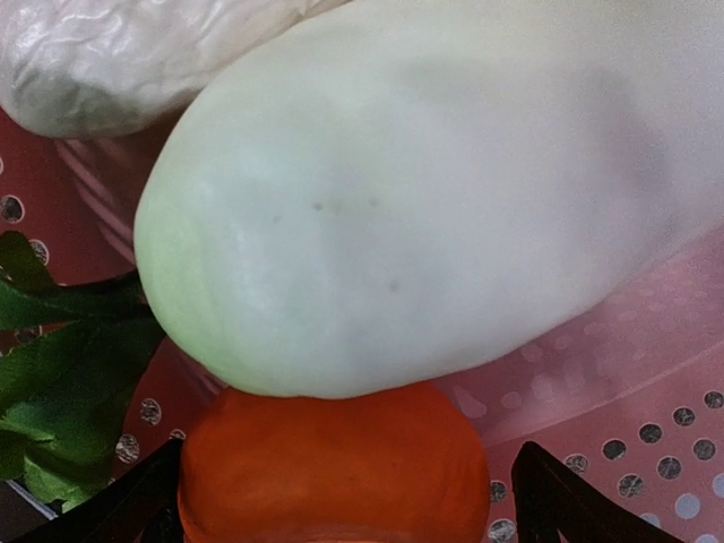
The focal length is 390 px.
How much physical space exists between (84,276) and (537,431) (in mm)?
173

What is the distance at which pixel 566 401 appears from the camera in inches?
4.70

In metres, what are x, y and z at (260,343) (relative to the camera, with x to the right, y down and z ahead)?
(-0.015, 0.012, 0.064)

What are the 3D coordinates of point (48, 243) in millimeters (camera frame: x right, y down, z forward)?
(-104, -10, 105)

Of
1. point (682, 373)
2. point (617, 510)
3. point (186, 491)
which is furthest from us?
point (682, 373)

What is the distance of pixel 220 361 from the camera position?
0.07 meters

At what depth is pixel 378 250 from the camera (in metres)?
0.06

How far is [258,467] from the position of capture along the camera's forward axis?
71mm

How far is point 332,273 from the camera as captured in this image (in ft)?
0.20

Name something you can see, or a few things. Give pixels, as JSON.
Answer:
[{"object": "white radish", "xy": [430, 192]}]

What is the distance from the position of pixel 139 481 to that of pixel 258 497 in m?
0.03

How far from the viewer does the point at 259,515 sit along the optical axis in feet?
0.22

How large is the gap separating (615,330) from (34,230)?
0.651 ft

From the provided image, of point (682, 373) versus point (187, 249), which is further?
point (682, 373)

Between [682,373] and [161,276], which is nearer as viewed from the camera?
[161,276]

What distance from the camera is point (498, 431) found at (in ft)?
0.42

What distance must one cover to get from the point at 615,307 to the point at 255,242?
0.11 meters

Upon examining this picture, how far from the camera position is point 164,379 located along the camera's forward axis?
0.431ft
